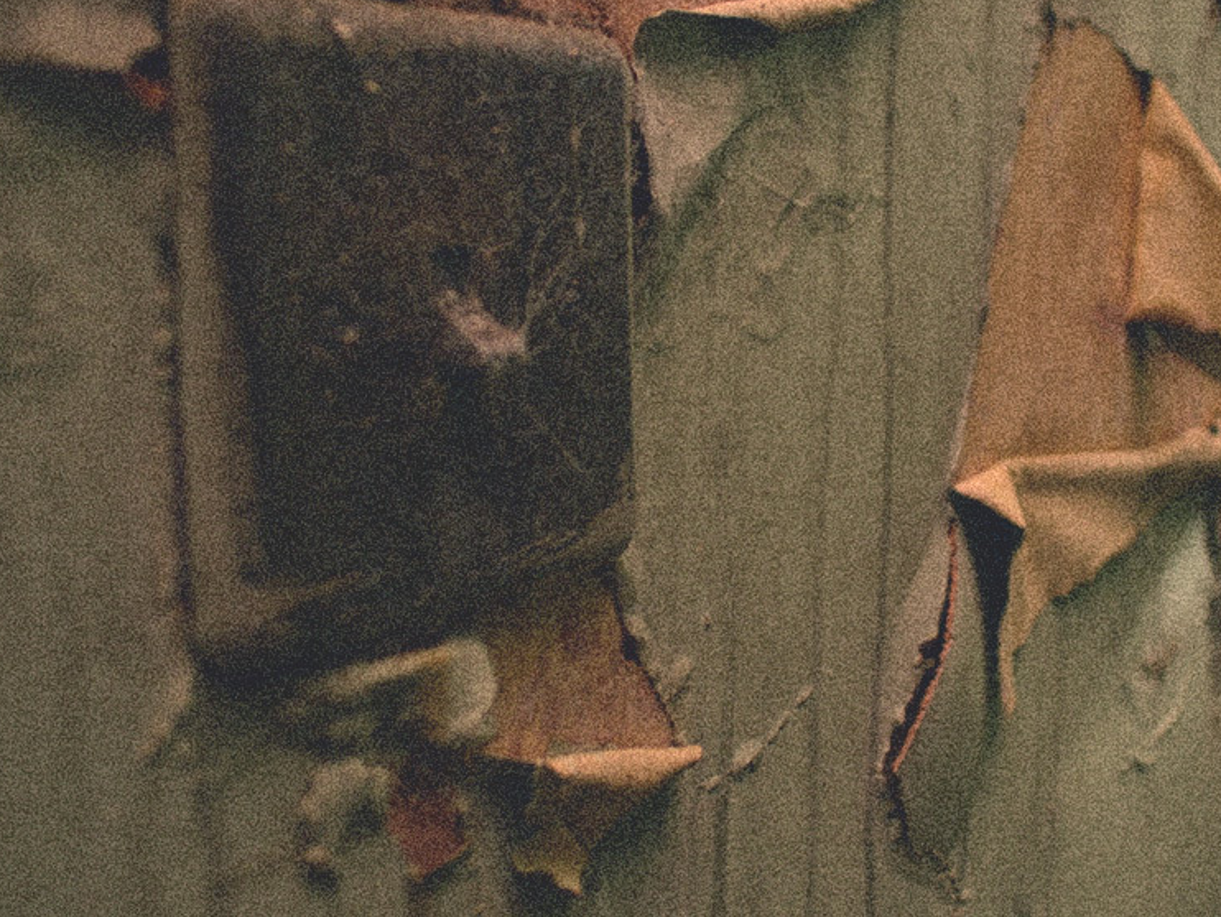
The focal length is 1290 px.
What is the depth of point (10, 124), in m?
0.048
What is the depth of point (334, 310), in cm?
5.2
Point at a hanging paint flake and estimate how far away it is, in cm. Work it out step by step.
Position in the image: (1104, 356)
Edge pixels: (902, 794), (1169, 94)
Apparent size = √((1169 - 902)² + (794 - 94)²) = 749 px
Physical size ≈ 6.0 cm
Distance from the camera = focal length × physical size / apparent size = 1290 × 6.0 / 749 = 10.3 cm
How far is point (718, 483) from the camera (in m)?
0.073
